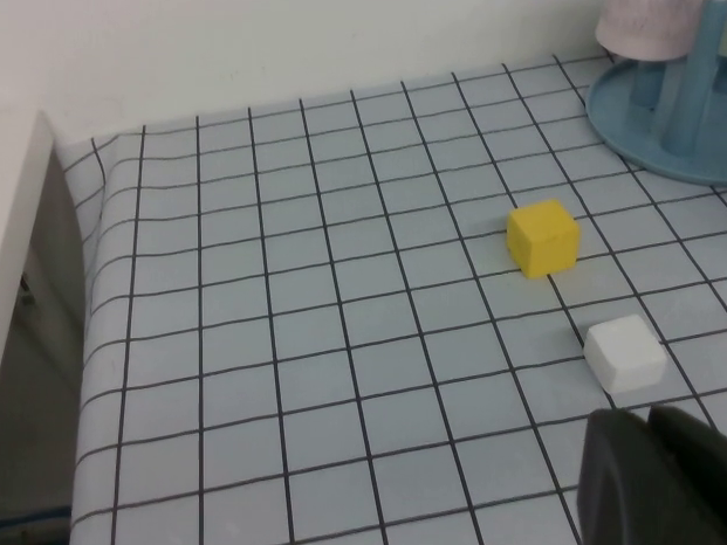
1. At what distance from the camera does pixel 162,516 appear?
Pixel 162,516 sits 40 cm from the camera.
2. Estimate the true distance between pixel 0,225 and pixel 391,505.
The 3D distance between pixel 0,225 and pixel 391,505 comes to 36 cm.
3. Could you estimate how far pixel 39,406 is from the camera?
By my estimate, pixel 39,406 is 87 cm from the camera.
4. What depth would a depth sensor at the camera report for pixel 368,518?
Pixel 368,518 appears at a camera distance of 38 cm.
